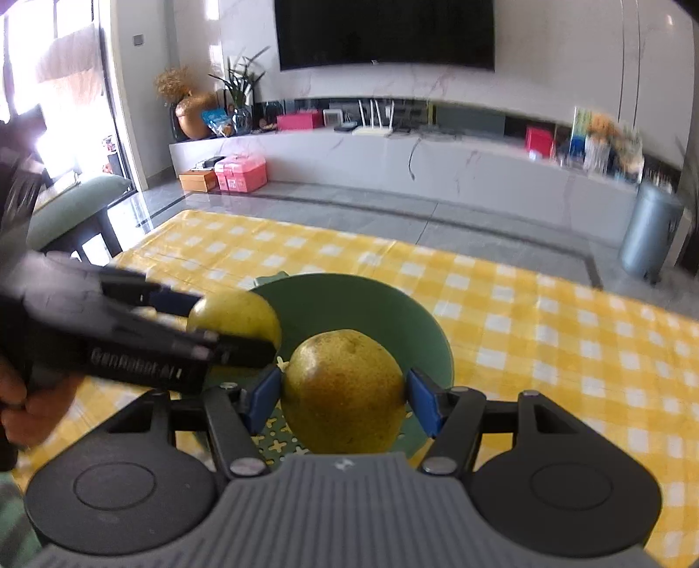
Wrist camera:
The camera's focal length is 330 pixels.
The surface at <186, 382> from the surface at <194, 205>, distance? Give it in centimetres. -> They're about 195.8cm apart.
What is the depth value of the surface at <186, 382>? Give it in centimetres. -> 12.5cm, roughly.
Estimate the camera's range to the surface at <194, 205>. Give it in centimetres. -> I'd say 179.2cm.
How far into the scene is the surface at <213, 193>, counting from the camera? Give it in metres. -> Its depth is about 1.897m.
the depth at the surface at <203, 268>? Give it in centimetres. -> Approximately 46.9cm.
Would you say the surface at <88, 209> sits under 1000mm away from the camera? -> yes
